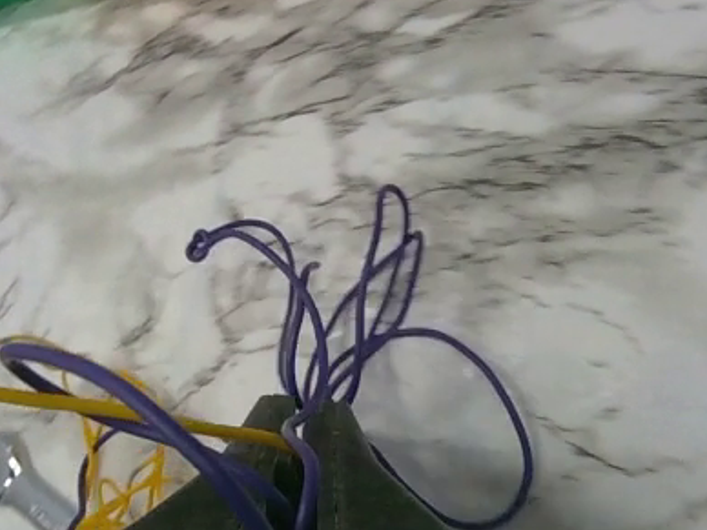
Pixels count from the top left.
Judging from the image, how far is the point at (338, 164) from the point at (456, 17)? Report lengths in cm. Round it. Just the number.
5
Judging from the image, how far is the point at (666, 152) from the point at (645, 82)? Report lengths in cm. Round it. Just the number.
2
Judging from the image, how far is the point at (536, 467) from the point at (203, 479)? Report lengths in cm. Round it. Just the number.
9
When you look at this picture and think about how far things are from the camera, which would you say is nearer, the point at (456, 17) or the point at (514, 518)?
point at (514, 518)
